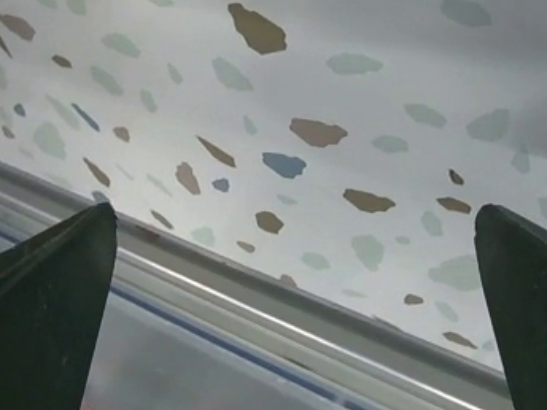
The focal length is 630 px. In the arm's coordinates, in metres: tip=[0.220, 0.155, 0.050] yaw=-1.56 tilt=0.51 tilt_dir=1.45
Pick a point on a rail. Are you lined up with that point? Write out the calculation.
Rail: pixel (304, 310)
Spot straight below the gripper: (375, 105)
Offset right in the image ≈ -0.028 m
Offset up in the image ≈ -0.160 m
Image right, in the arm's axes = (cos(yaw), sin(yaw)) = (cos(-1.56), sin(-1.56)) = (0.011, -1.000)
Image up, in the arm's axes = (-sin(yaw), cos(yaw)) = (1.000, 0.011)
Move = offset right × image right + offset up × image up = -0.028 × (0.011, -1.000) + (-0.160) × (1.000, 0.011) = (-0.160, 0.026) m
Target = tip + move = (0.220, 0.155) + (-0.160, 0.026) = (0.060, 0.181) m
Length of the move = √((-0.160)² + 0.026²) = 0.162 m
Lined up (within 0.02 m)? 0.162 ≥ 0.02, so no
